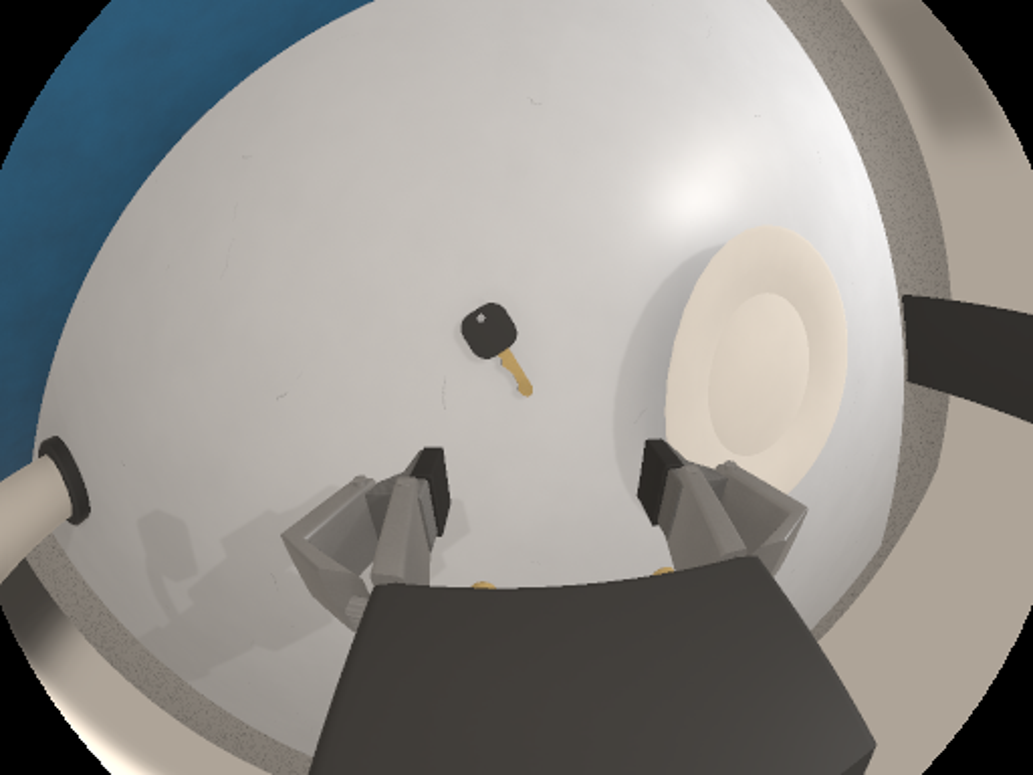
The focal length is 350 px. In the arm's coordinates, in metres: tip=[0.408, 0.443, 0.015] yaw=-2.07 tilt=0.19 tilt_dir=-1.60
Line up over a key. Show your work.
Key: pixel (495, 340)
Where the gripper would land: (517, 423)
Offset right in the image: about -0.011 m
Offset up in the image: about 0.044 m
Image right, in the arm's axes = (cos(yaw), sin(yaw)) = (cos(-2.07), sin(-2.07)) = (-0.479, -0.878)
Image up, in the arm's axes = (-sin(yaw), cos(yaw)) = (0.878, -0.479)
Move = offset right * image right + offset up * image up = -0.011 * (-0.479, -0.878) + 0.044 * (0.878, -0.479) = (0.044, -0.011) m
Goal = tip + move = (0.408, 0.443) + (0.044, -0.011) = (0.452, 0.432) m
Distance to move = sqrt(0.044^2 + (-0.011)^2) = 0.045 m
Lined up before moving (within 0.02 m)? 0.045 >= 0.02, so no
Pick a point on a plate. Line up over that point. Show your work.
Plate: pixel (759, 360)
Where the gripper would land: (517, 423)
Offset right in the image: about 0.171 m
Offset up in the image: about 0.027 m
Image right, in the arm's axes = (cos(yaw), sin(yaw)) = (cos(-2.07), sin(-2.07)) = (-0.479, -0.878)
Image up, in the arm's axes = (-sin(yaw), cos(yaw)) = (0.878, -0.479)
Move = offset right * image right + offset up * image up = 0.171 * (-0.479, -0.878) + 0.027 * (0.878, -0.479) = (-0.058, -0.163) m
Goal = tip + move = (0.408, 0.443) + (-0.058, -0.163) = (0.350, 0.280) m
Distance to move = sqrt((-0.058)^2 + (-0.163)^2) = 0.173 m
Lined up before moving (within 0.02 m)? 0.173 >= 0.02, so no
